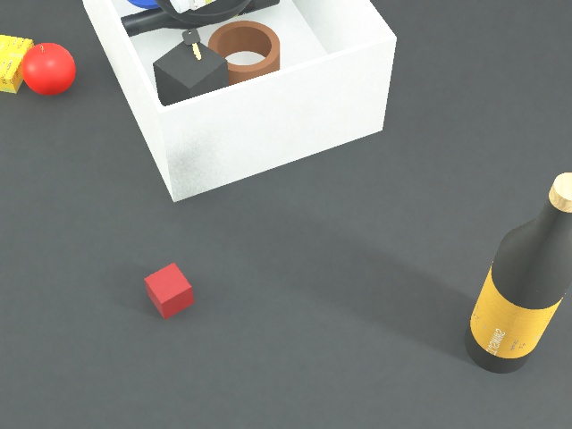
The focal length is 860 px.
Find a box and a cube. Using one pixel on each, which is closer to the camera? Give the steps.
Box: pixel (189, 73), depth ≈ 111.0 cm
Cube: pixel (169, 290), depth ≈ 97.2 cm
Comparison: 97.2 < 111.0
Closer: cube
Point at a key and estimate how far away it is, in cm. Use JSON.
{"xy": [192, 40], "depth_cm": 112.8}
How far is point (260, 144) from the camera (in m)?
1.074
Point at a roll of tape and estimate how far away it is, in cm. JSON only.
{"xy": [247, 42], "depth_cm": 122.8}
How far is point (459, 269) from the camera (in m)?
1.039
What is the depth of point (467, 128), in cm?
116.7
